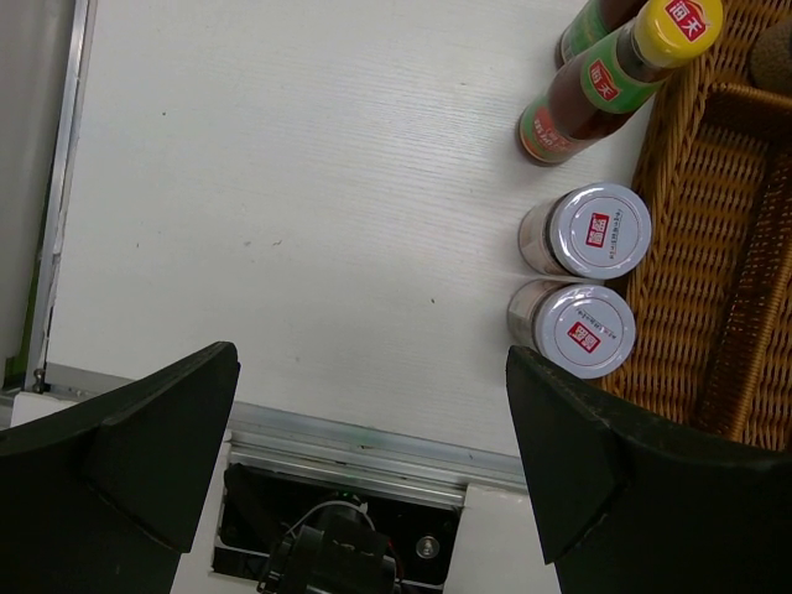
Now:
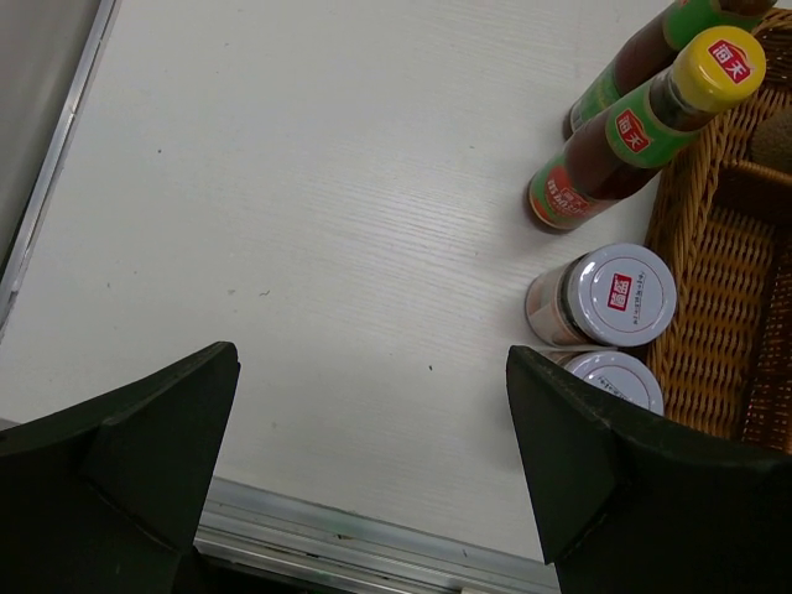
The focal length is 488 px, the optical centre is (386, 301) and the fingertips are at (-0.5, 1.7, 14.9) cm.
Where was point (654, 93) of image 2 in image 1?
[620, 45]
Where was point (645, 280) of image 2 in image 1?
[622, 217]
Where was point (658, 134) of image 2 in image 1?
[626, 85]
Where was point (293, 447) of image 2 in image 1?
[316, 376]
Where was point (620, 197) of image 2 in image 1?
[606, 133]
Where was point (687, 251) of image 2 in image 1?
[670, 180]
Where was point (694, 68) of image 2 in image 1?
[651, 28]
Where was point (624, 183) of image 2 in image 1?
[609, 120]
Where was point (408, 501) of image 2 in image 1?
[419, 416]
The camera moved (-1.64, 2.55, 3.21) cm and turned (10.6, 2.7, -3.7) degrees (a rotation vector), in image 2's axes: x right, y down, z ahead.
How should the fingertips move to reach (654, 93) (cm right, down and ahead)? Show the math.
Match in image 1: (620, 45)
Lens distortion: small
Without the rotation = (620, 45) rotated by (-10.6, -2.7, 3.7) degrees = (589, 168)
Parallax in y = 168 − 93 = 75 px
Pixels from centre = 168 − 301 = -133 px
Depth = (focal length × move down − pixels from centre × move ahead) / parallax = (488 × 2.55 − (-133) × 3.21) / 75 = (1244.4 − (-426.93)) / 75 = 1671.33 / 75 = 22.3 cm
Right of the camera ≈ 12.4 cm
Down from the camera ≈ -9.7 cm
From the fingertips = (right, down, depth) − fingertips = (12.4, -9.7, 22.3) − (-0.5, 1.7, 14.9) = (12.9, -11.4, 7.4) cm
Would closing now pinch that exact spot? no
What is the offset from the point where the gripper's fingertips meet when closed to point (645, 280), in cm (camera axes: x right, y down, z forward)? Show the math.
Match in image 1: (622, 217)
Lens distortion: small
Without the rotation = (622, 217) rotated by (-10.6, -2.7, 3.7) degrees = (594, 323)
Parallax in x = 594 − 645 = -51 px
Pixels from centre = 594 − 386 = 208 px
Depth = (focal length × move right − pixels from centre × move ahead) / parallax = (488 × (-1.64) − 208 × 3.21) / (-51) = (-800.32 − 667.68) / (-51) = -1468 / (-51) = 28.8 cm
Right of the camera = (x − centre x) × depth / focal length = (645 − 386) × 28.8 / 488 = 15.3 cm
Down from the camera = (y − centre y) × depth / focal length = (280 − 301) × 28.8 / 488 = -1.2 cm
From the fingertips = (right, down, depth) − fingertips = (15.3, -1.2, 28.8) − (-0.5, 1.7, 14.9) = (15.8, -2.9, 13.9) cm
Would closing now pinch that exact spot? no
